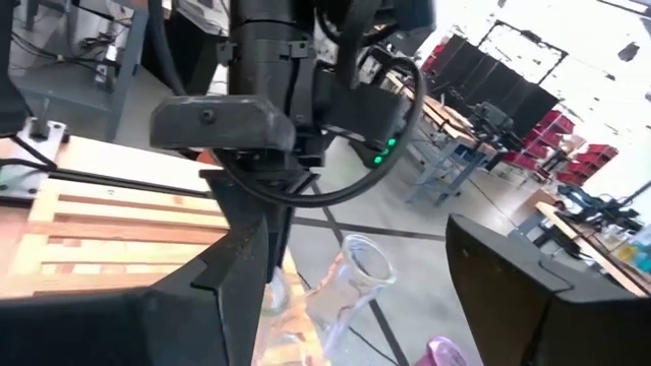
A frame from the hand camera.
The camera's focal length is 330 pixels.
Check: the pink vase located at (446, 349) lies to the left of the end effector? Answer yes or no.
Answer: no
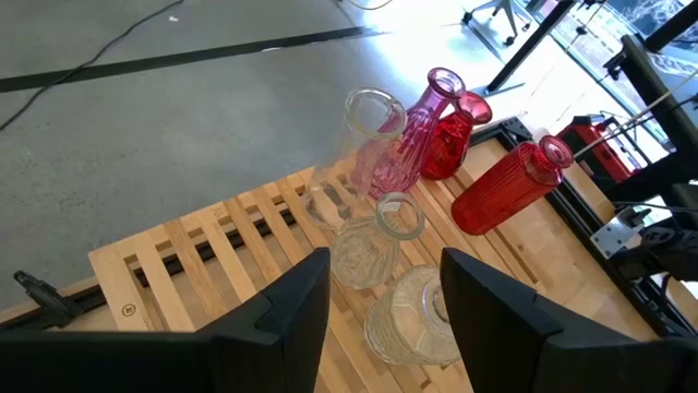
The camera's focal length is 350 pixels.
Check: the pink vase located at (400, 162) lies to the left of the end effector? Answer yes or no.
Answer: no
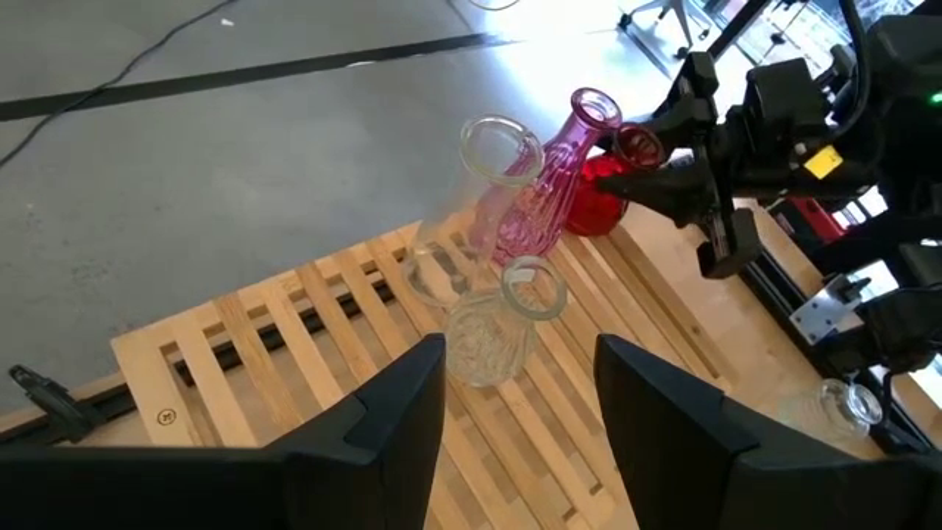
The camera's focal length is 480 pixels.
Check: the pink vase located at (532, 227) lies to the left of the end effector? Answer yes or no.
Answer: no
